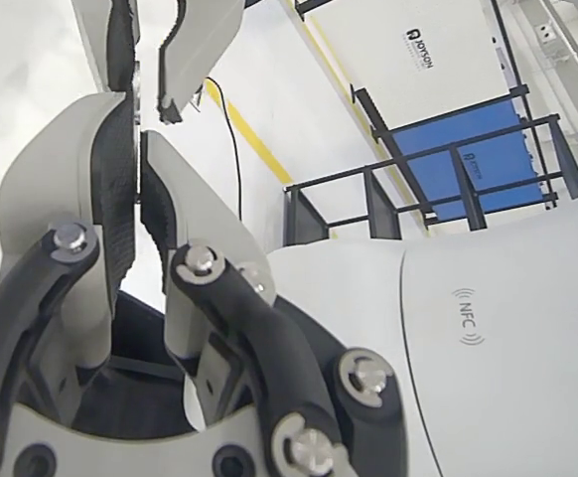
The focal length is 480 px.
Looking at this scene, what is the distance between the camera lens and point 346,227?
3.333m

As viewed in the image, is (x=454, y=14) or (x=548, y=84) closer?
(x=454, y=14)

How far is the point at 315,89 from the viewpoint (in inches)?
151.77

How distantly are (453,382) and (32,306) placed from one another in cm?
33.0

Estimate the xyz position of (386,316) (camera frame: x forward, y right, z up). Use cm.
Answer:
(39.6, 6.8, -5.5)

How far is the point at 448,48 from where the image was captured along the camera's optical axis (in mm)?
4275

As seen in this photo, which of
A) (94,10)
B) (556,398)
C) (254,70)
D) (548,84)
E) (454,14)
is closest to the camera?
(94,10)

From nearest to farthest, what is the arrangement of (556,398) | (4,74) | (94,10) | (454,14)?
1. (94,10)
2. (4,74)
3. (556,398)
4. (454,14)

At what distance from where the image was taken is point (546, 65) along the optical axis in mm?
4789

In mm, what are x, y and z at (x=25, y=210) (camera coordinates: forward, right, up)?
(86, -51, 4)

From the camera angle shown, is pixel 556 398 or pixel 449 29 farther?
pixel 449 29

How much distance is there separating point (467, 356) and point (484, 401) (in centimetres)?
2.7

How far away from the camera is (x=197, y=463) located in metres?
0.068

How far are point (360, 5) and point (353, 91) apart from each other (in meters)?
1.073

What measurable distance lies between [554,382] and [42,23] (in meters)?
0.391

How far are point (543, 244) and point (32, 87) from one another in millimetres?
358

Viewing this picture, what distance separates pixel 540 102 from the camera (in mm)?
4882

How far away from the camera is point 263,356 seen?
78mm

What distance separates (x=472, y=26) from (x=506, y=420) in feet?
14.258

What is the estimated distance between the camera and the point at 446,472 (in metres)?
0.371

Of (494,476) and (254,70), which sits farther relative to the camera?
(254,70)

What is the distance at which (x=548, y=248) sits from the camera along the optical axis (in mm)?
373

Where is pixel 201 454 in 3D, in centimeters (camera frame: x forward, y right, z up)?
(6.9, -1.2, -2.9)
